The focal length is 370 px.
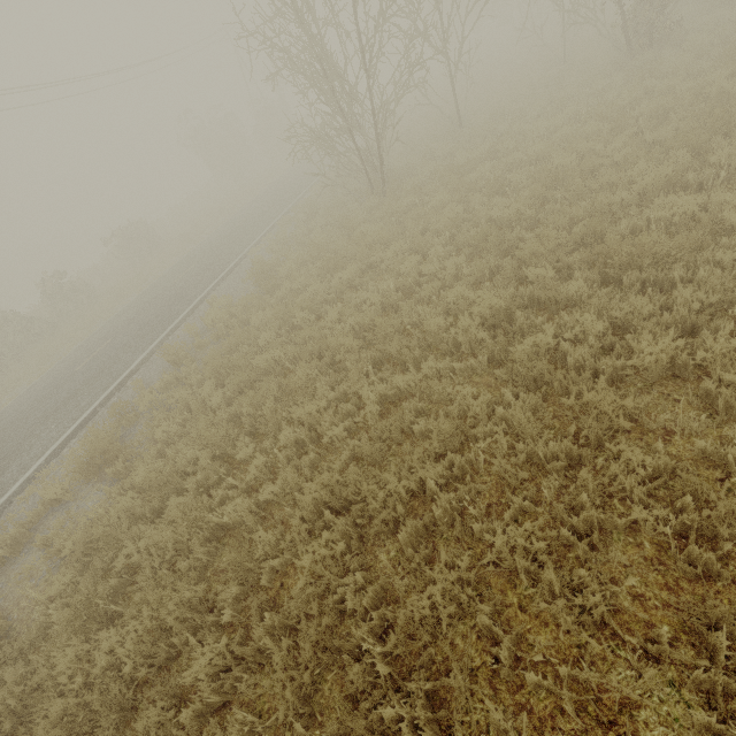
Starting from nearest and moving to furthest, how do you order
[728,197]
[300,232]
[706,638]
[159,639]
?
[706,638] → [159,639] → [728,197] → [300,232]

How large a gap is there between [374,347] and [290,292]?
4.60 meters

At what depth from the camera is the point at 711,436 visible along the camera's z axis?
3.63 metres

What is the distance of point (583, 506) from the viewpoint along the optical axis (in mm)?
3516

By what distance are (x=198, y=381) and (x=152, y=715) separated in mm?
6430

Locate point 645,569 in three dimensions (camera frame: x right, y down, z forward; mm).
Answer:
(2382, 1731, 3156)

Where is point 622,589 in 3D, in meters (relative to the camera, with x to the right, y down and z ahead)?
(2.14, 1.86, 3.09)

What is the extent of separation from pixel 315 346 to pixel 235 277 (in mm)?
8448

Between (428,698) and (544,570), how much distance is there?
1444mm

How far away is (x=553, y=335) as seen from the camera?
5.36m

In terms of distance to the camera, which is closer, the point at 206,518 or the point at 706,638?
the point at 706,638

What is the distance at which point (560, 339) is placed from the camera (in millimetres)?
4973

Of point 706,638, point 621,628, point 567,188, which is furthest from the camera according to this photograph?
point 567,188

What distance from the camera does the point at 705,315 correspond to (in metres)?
4.25

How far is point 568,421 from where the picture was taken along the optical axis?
4441 mm

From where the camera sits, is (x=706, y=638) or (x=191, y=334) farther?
(x=191, y=334)

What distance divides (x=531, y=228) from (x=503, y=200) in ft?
4.06

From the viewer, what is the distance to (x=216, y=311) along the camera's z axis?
10281mm

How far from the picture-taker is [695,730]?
239cm

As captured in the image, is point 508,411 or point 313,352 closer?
point 508,411

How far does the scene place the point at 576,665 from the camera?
2.91 metres

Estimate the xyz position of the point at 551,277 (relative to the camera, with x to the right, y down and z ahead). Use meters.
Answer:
(3.06, -1.51, 6.14)

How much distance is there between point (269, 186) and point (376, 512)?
29379 millimetres
